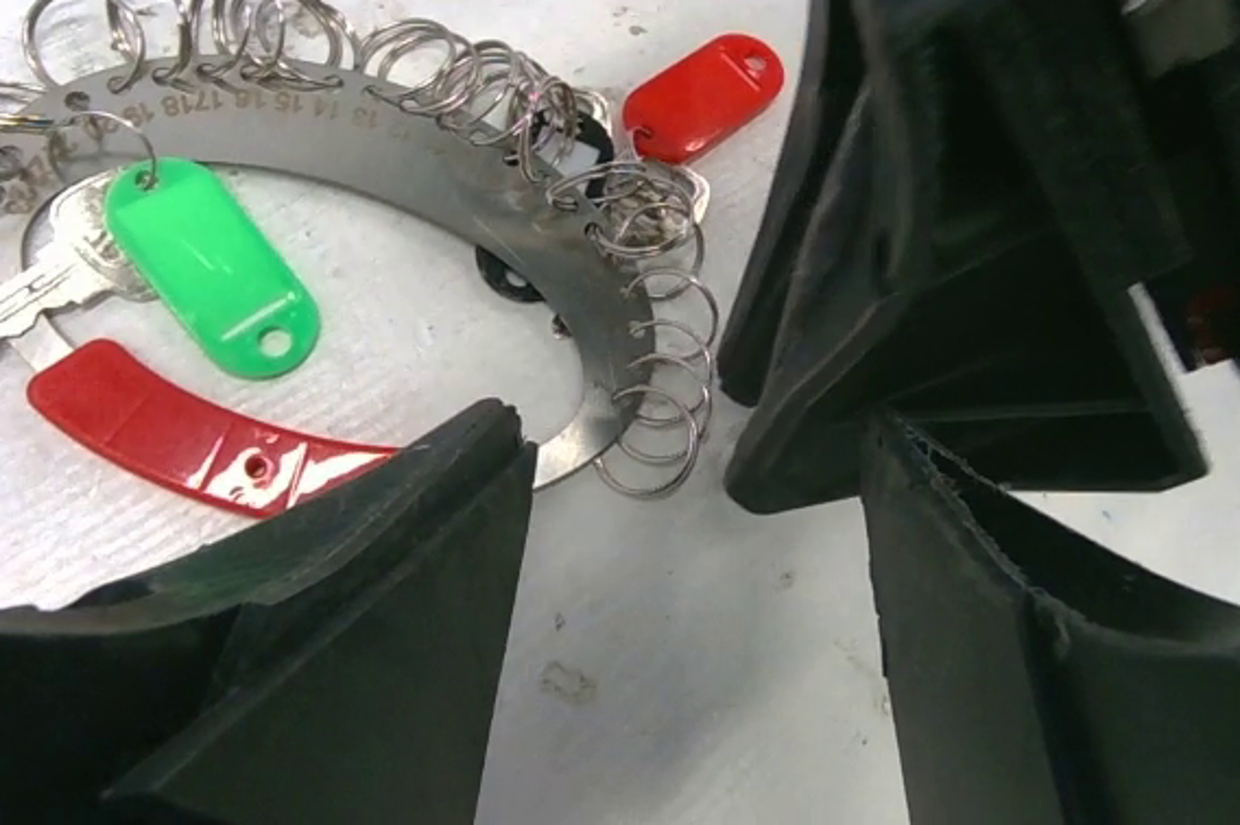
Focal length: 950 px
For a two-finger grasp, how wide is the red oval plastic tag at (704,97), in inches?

0.9

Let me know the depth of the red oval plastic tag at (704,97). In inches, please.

9.3

